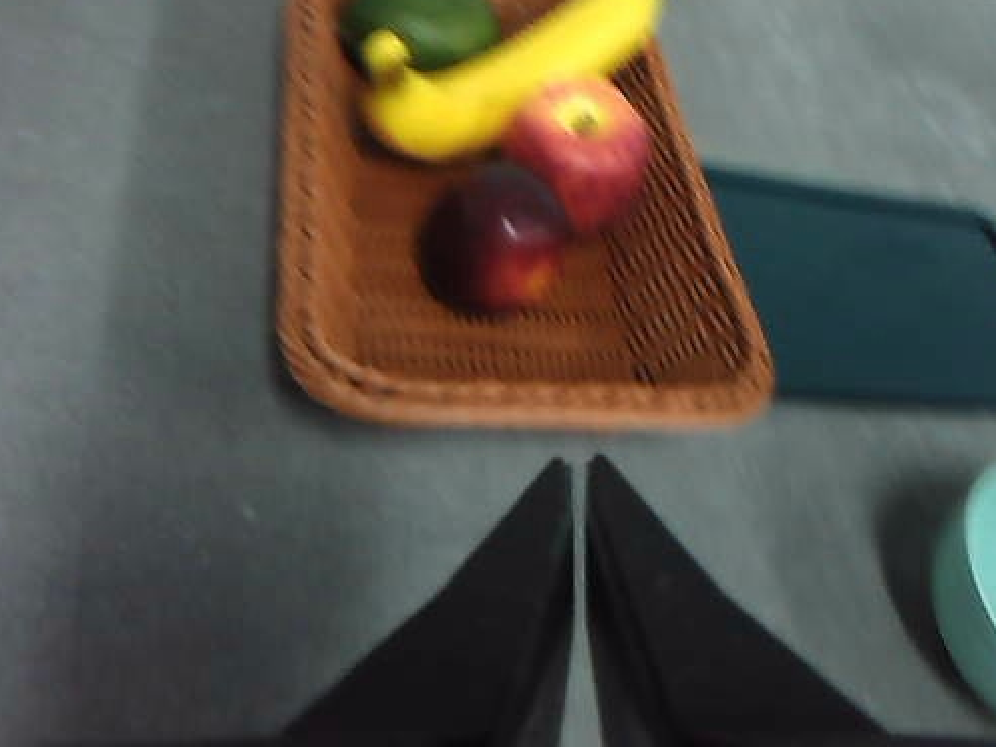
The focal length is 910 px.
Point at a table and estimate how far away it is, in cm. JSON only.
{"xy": [105, 443], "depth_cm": 32.1}
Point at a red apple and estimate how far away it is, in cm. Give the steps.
Position in the image: (582, 152)
Endpoints: (537, 97), (635, 198)
Size in pixels = sqrt((635 - 537)^2 + (198 - 97)^2) = 141 px
Physical size ≈ 6.5 cm
Distance = focal length * physical size / size in pixels = 910 * 6.5 / 141 = 42.0 cm
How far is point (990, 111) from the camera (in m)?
0.753
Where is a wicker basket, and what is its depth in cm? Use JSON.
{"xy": [324, 375], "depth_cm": 30.0}
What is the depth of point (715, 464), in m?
0.415
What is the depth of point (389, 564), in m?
0.332
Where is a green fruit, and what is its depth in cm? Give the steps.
Position in the image: (423, 19)
Endpoints: (339, 23), (500, 23)
Size in pixels = 500 - 339 = 161 px
Physical size ≈ 8.0 cm
Distance = focal length * physical size / size in pixels = 910 * 8.0 / 161 = 45.2 cm
